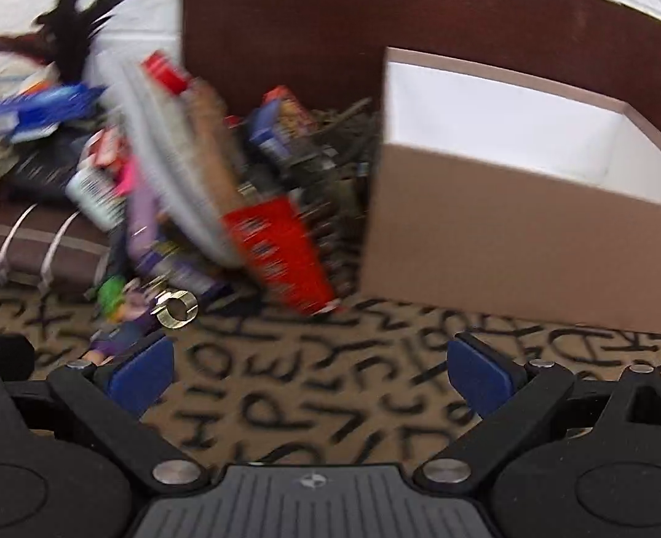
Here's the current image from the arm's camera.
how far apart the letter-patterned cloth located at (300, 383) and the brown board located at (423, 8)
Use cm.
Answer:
I get 40.1 centimetres.
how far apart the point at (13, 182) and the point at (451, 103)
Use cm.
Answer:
I get 44.5 centimetres.
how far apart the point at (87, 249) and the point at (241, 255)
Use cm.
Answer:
I get 11.9 centimetres.
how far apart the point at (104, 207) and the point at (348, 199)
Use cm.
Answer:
I get 17.9 centimetres.
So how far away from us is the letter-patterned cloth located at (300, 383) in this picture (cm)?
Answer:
The letter-patterned cloth located at (300, 383) sits about 26.1 centimetres away.
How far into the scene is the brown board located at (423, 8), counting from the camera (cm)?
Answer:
Roughly 43.0 centimetres from the viewpoint.
